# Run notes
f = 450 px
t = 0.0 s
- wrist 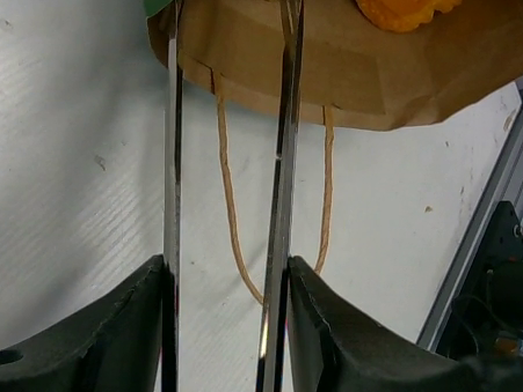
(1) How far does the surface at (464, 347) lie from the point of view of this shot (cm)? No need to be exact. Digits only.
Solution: 39
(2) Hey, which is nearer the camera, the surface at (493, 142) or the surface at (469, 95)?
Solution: surface at (469, 95)
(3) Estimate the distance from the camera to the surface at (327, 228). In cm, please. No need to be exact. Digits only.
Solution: 30
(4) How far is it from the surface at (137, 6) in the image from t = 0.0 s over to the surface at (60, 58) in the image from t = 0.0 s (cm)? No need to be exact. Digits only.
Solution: 5
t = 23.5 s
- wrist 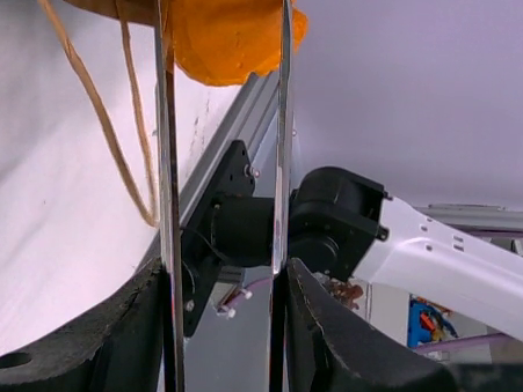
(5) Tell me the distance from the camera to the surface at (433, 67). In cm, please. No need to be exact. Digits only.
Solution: 58
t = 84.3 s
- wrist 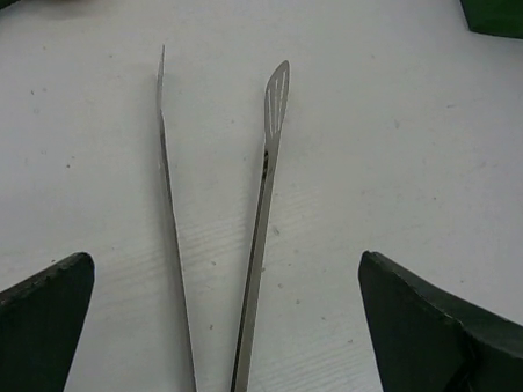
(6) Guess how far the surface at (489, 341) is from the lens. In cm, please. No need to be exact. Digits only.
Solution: 8
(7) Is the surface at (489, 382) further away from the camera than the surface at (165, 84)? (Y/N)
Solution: N
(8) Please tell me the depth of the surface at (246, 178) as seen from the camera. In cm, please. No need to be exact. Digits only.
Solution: 32
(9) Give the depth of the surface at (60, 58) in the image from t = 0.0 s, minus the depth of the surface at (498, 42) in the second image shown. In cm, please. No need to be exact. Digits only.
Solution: -35
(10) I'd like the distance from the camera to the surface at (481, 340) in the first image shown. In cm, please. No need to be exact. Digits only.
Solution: 40
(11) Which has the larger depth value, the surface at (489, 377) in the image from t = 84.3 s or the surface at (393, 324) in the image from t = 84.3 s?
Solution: surface at (393, 324) in the image from t = 84.3 s
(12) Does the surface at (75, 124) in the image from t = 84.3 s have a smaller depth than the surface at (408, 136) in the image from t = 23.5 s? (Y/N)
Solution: Y
